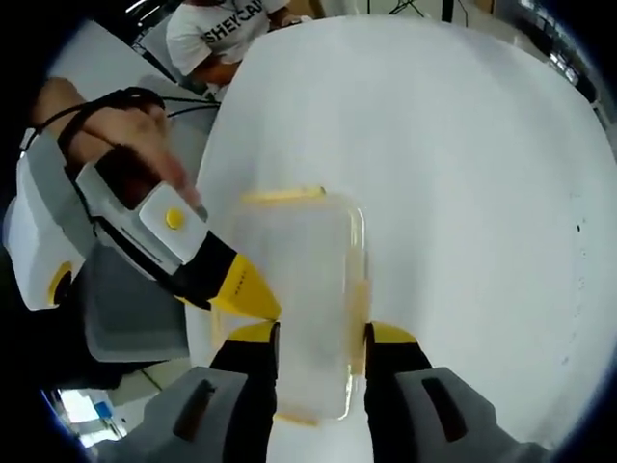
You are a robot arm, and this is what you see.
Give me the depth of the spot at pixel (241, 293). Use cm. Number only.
7.8

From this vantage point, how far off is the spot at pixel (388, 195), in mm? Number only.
188

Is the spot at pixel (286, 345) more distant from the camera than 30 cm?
no

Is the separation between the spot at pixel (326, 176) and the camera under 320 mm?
yes

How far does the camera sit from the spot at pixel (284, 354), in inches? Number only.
7.6

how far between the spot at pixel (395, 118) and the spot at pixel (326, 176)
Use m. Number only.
0.110

